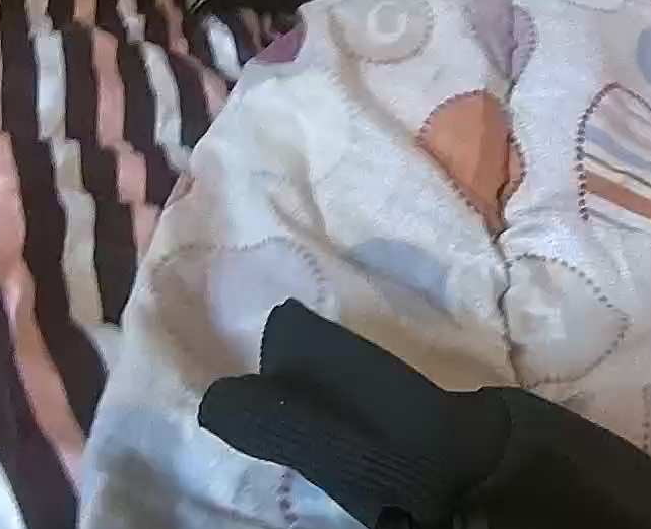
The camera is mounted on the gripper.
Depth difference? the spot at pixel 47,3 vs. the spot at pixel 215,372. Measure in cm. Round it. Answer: 13
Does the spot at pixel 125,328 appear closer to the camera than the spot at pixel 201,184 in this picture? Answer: Yes.
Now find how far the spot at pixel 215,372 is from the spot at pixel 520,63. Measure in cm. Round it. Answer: 21
